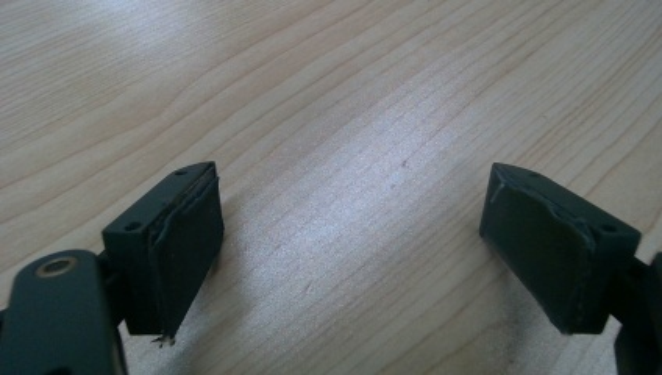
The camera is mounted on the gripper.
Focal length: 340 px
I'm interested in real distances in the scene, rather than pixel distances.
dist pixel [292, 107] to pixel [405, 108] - 4.1 cm.
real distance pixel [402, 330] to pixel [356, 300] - 1.5 cm.
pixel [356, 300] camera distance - 9.7 cm.
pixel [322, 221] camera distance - 10.6 cm.
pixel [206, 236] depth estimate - 8.4 cm.
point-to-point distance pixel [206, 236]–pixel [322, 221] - 3.6 cm.
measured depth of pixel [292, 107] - 12.4 cm.
